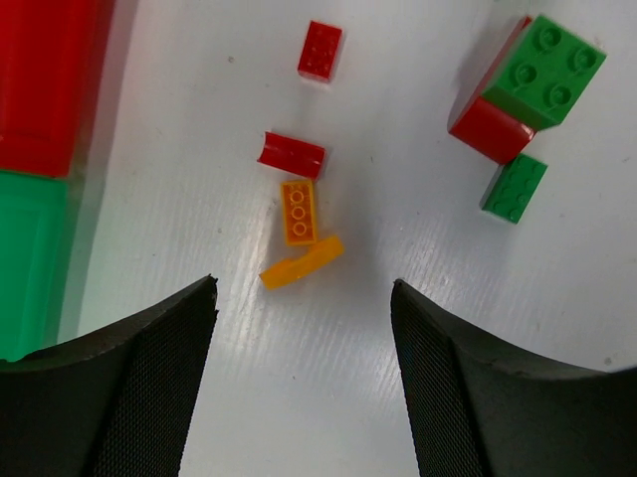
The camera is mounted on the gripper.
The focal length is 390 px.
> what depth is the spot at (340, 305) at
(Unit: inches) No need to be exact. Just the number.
8
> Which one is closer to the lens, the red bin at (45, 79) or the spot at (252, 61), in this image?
red bin at (45, 79)
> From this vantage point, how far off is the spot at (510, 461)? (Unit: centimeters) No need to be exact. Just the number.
6
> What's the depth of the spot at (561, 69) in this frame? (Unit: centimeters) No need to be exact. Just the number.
15
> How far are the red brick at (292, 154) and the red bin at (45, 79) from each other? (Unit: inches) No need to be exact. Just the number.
4
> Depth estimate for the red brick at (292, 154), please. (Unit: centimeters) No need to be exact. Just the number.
19
